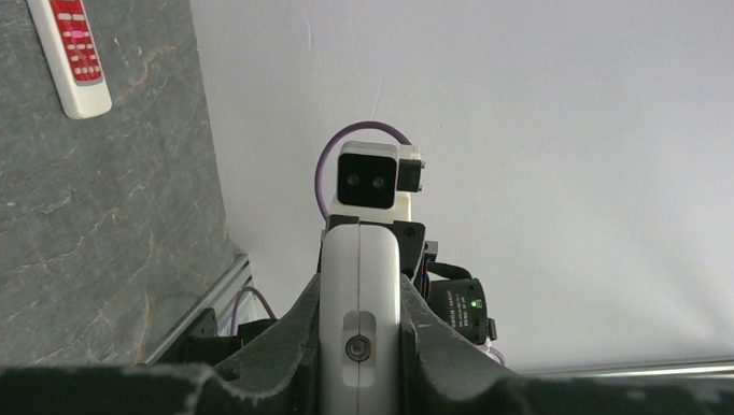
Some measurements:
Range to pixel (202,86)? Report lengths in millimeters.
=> Pixel (202,86) lies at roughly 717 millimeters from the camera.
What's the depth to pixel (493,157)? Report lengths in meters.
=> Pixel (493,157) appears at a camera distance of 0.796 meters.
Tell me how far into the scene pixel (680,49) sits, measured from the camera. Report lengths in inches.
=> In camera coordinates, pixel (680,49) has a depth of 29.3 inches.
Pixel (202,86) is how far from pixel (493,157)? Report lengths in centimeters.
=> The actual distance between pixel (493,157) and pixel (202,86) is close to 48.5 centimeters.
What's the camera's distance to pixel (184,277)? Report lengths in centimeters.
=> The distance from the camera to pixel (184,277) is 59.6 centimeters.
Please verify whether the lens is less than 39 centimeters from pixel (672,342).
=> nope
